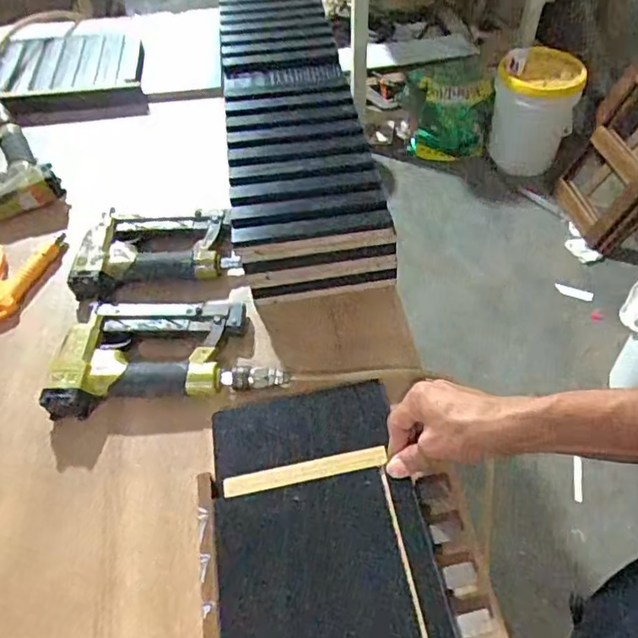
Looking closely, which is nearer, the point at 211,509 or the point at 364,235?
the point at 211,509

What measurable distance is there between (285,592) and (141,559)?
0.453 feet

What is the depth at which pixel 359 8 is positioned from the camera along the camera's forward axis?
1.95m

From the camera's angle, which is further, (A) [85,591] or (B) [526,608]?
(B) [526,608]

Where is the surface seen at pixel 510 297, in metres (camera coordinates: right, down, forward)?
(0.687, -0.078, 2.009)

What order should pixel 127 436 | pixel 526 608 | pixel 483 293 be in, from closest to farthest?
1. pixel 127 436
2. pixel 526 608
3. pixel 483 293

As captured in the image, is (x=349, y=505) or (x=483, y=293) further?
(x=483, y=293)

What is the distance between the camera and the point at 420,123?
2385mm

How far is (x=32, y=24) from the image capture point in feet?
3.57

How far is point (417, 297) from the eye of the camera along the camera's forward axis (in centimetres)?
191.6

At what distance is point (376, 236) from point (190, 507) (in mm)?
337

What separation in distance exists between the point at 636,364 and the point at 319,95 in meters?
1.19

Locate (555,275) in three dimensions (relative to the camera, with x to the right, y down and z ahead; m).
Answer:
(0.874, -0.161, 2.052)

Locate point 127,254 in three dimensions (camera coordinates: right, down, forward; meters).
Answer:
(-0.234, -0.080, 0.715)

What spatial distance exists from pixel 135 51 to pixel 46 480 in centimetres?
87.1

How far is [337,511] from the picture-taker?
515 millimetres

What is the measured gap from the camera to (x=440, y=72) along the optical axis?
8.297ft

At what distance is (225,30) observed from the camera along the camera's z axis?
3.055 ft

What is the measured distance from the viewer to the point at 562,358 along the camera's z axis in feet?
5.86

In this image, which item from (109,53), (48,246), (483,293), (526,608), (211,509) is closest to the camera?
(211,509)

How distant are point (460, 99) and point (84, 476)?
2.03 m

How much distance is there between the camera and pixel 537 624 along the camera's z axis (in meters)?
1.34

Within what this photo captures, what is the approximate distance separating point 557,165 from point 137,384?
229.1 cm
